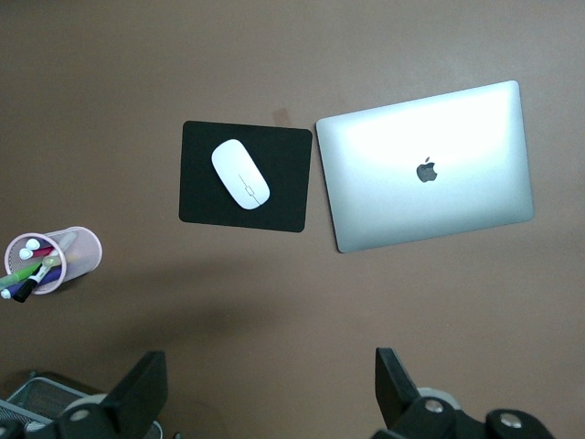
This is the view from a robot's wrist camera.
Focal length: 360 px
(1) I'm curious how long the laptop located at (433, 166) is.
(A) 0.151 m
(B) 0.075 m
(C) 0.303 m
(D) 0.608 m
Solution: (C) 0.303 m
